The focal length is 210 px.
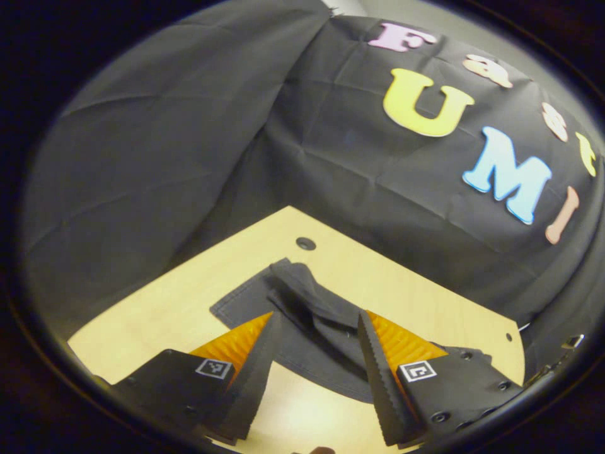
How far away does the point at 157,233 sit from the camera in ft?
2.861

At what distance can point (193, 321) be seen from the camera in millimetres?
283

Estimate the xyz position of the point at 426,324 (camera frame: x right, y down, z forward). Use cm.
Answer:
(34.7, 31.8, 43.3)

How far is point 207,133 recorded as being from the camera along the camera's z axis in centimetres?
84.4

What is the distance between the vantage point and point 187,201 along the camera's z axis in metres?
1.001

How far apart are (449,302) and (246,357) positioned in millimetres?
785

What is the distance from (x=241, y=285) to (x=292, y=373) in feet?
0.742

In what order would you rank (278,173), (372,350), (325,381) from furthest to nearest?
1. (278,173)
2. (325,381)
3. (372,350)

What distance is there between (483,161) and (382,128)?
1.587ft

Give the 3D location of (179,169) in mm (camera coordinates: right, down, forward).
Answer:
(-610, -315, 821)

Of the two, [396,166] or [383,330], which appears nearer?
[383,330]

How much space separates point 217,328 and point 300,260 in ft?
1.041

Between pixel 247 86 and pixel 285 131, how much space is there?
0.389m

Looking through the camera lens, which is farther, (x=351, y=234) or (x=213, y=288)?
(x=351, y=234)

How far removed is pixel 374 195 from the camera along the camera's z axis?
0.882m

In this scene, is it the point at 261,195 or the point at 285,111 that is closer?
the point at 285,111

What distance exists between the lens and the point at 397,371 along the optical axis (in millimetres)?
57

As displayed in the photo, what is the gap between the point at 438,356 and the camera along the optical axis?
64 millimetres

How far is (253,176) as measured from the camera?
126.9 cm

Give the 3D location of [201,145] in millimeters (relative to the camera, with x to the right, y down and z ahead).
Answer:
(-524, -467, 866)

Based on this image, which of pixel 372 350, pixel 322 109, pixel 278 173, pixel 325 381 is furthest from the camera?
pixel 278 173

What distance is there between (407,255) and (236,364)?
97.7 cm

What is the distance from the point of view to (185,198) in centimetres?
97.4
